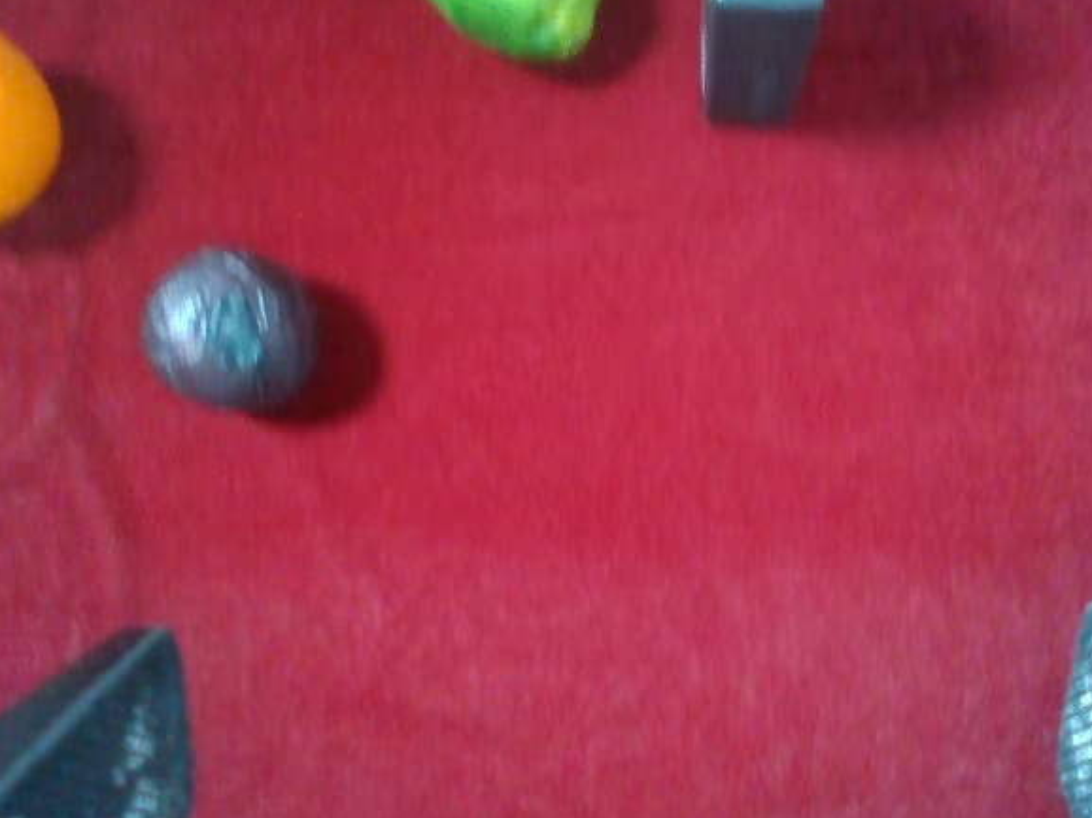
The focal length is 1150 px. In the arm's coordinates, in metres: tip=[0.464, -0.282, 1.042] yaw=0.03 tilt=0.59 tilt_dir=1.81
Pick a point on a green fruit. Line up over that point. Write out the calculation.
Green fruit: at (524, 4)
Where the gripper would land: (684, 633)
Gap right in the picture ≈ -0.052 m
Gap up in the picture ≈ 0.216 m
Picture right, in the arm's axes = (cos(yaw), sin(yaw)) = (cos(0.03), sin(0.03)) = (1.000, 0.030)
Picture up, in the arm's axes = (-sin(yaw), cos(yaw)) = (-0.030, 1.000)
Move = gap right × picture right + gap up × picture up = -0.052 × (1.000, 0.030) + 0.216 × (-0.030, 1.000) = (-0.058, 0.214) m
New position = tip + move = (0.464, -0.282) + (-0.058, 0.214) = (0.406, -0.068) m
Length of the move = √((-0.058)² + 0.214²) = 0.222 m
Lined up before the move (within 0.02 m)? 0.222 ≥ 0.02, so no
